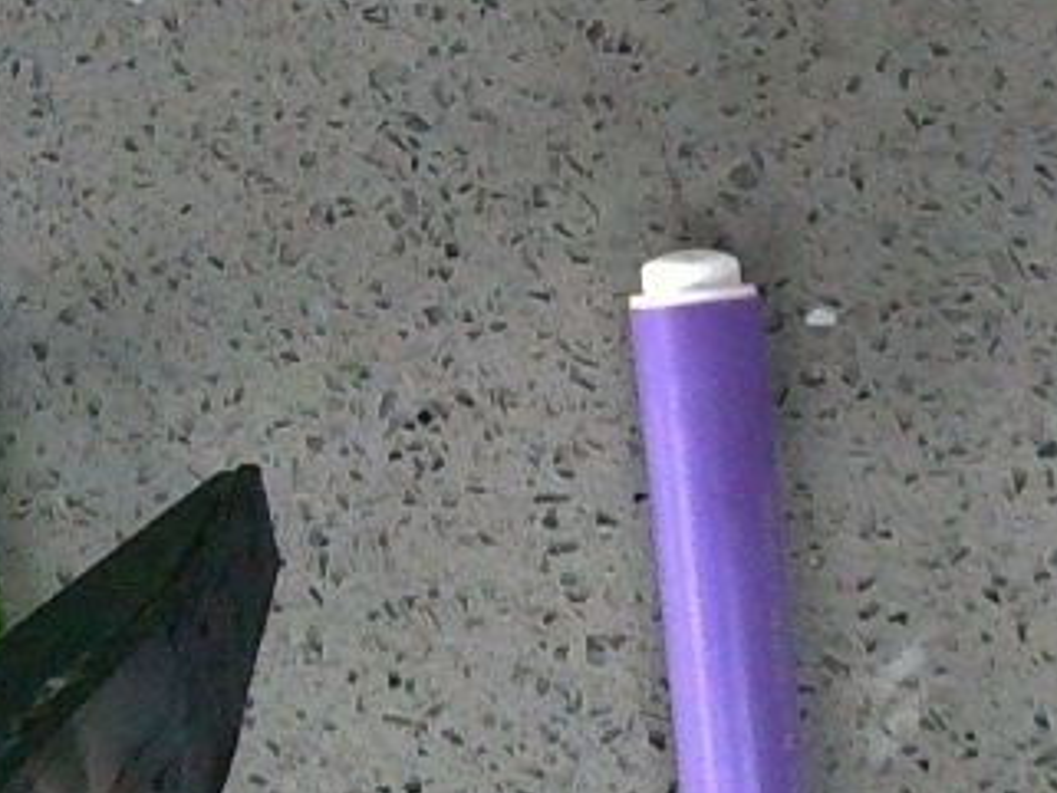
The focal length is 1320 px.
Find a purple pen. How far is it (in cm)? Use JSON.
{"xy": [699, 327], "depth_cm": 15.4}
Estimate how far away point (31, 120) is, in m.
0.18
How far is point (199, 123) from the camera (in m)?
0.17
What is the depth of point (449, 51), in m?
0.17
